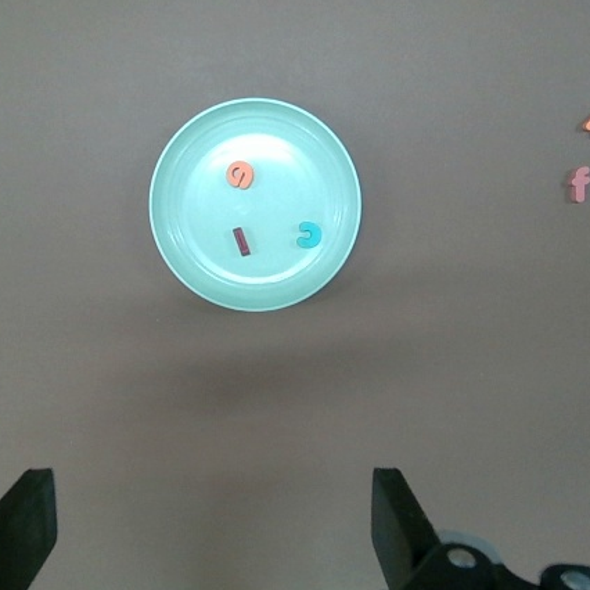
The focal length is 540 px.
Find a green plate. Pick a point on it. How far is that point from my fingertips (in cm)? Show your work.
Where the fingertips would meet: at (215, 480), depth ≈ 16.4 cm
Green plate: at (259, 244), depth ≈ 52.4 cm
Ahead = object depth − fingertip depth = 52.4 − 16.4 = 36.0 cm
Right of the fingertips ≈ 2.0 cm
Down from the fingertips ≈ -9.4 cm
Total distance = √(ahead² + right² + down²) = √(36.0² + 2.0² + (-9.4)²) = 37.3 cm
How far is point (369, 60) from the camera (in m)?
0.50
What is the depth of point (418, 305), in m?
0.54
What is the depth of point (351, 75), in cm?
50.0
